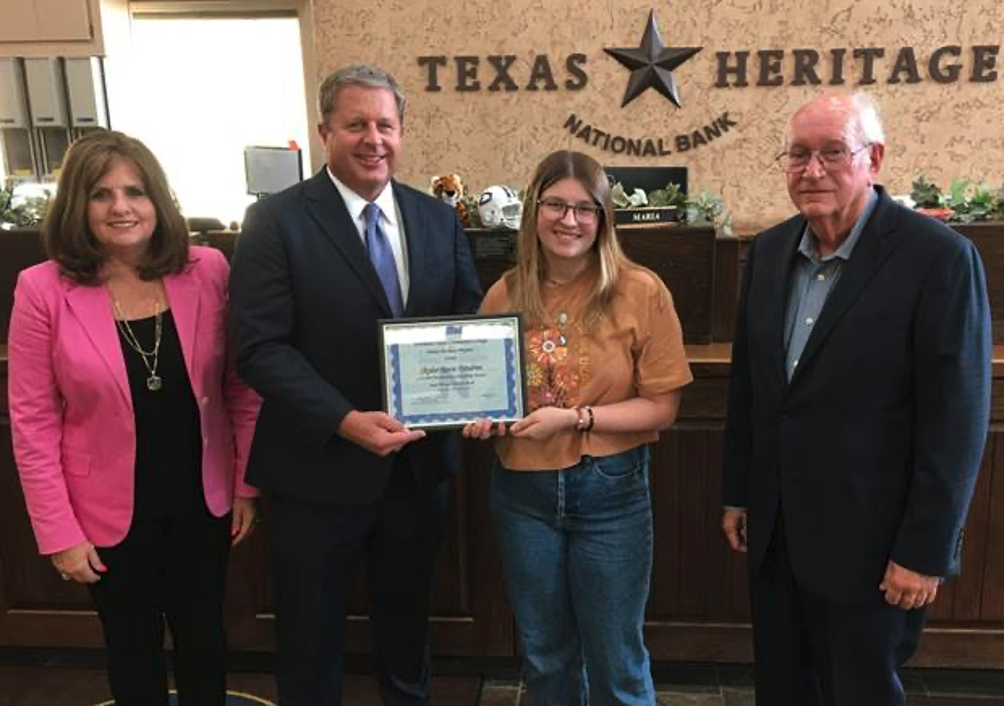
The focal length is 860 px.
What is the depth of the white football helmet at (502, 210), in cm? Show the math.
Endpoints: (477, 207), (522, 207)
Real span: about 11.2 cm
Span in pixels = 522 - 477 = 45 px
Distance = focal length * real span / span in pixels = 860 * 11.2 / 45 = 214.0 cm
